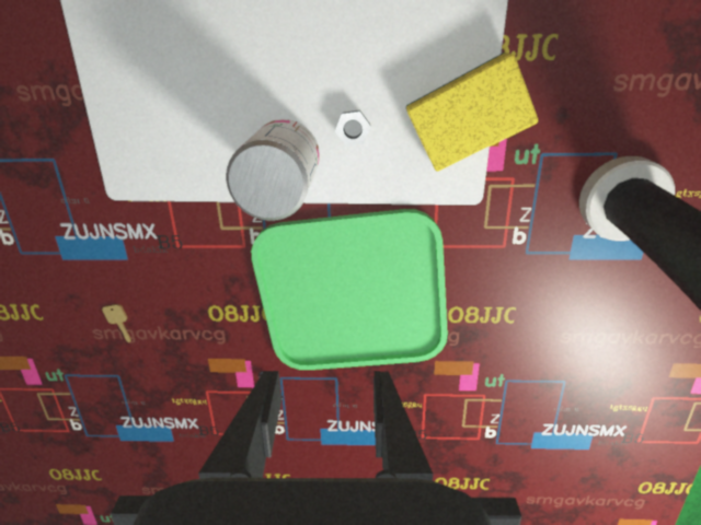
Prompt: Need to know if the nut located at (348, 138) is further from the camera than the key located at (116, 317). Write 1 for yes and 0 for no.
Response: 0

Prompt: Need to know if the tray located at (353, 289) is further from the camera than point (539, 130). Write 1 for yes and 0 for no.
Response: 1

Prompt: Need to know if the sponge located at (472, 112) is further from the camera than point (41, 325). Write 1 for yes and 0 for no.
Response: 0

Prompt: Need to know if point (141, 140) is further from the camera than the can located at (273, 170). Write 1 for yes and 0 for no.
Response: 1

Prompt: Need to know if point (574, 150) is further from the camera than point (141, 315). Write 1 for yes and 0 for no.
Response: 0

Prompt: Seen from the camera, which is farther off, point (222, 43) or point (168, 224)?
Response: Point (168, 224) sits farther back.

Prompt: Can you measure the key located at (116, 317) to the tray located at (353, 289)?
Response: Estimated: 31.4 cm.

